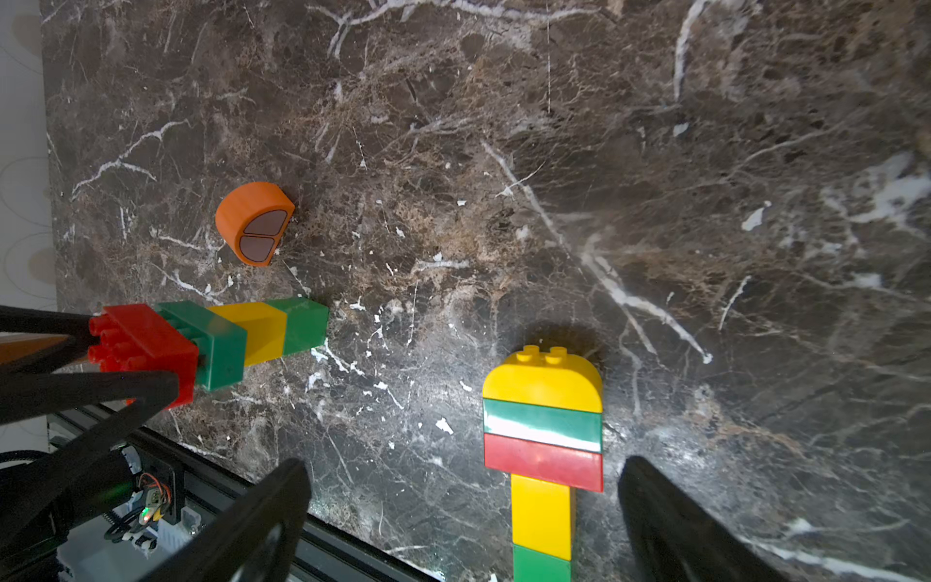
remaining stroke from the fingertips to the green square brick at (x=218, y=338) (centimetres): 9.2
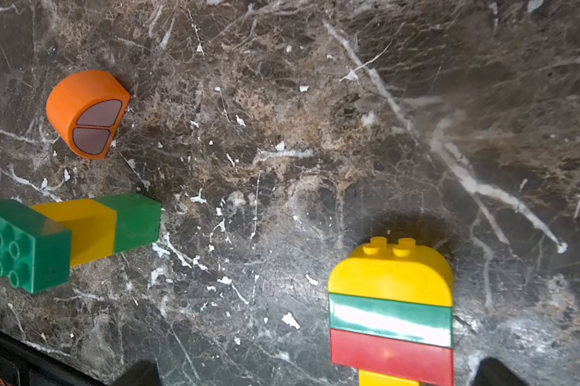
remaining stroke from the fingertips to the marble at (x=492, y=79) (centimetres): 11.1
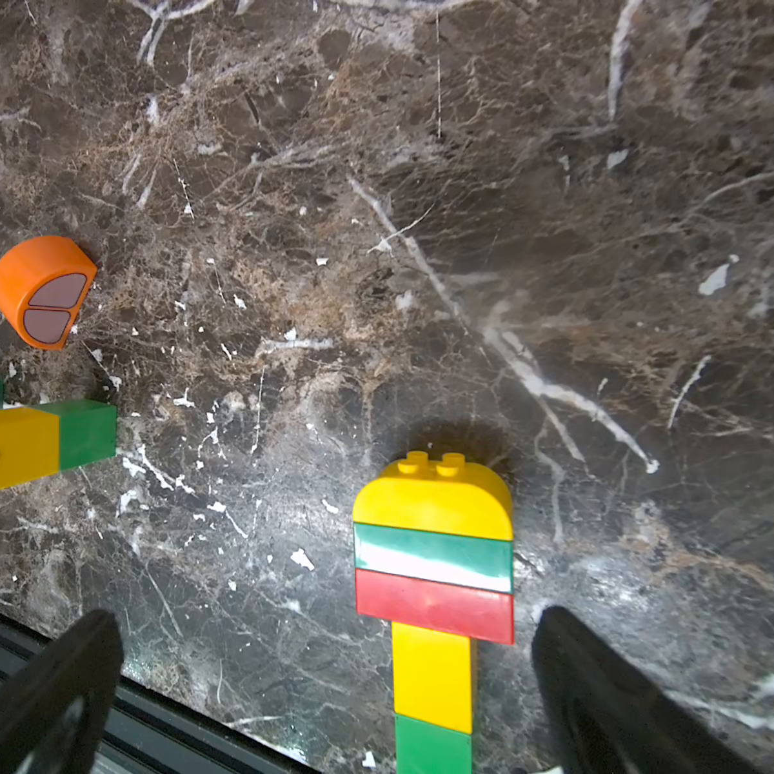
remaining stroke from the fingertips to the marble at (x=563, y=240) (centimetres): 11.8
